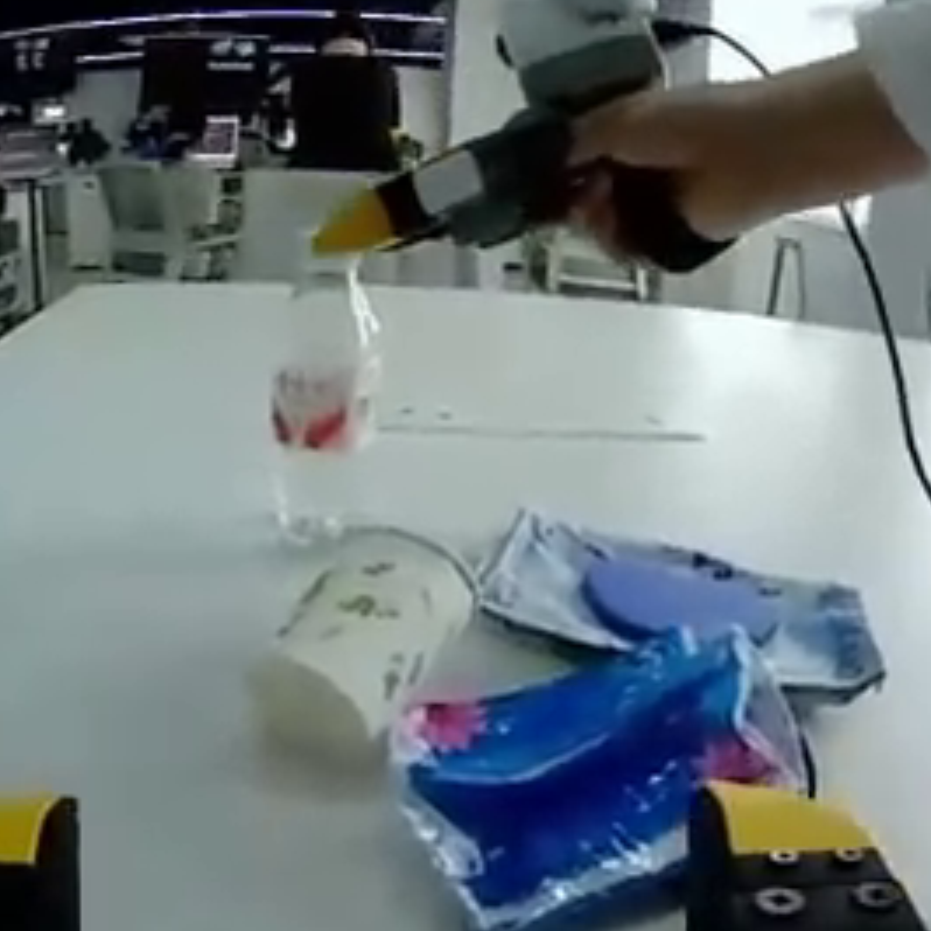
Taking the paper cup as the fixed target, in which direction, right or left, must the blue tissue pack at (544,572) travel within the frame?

left

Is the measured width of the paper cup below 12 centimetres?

yes

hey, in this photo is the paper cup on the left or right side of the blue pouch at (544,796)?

left

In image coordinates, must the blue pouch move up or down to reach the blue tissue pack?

up

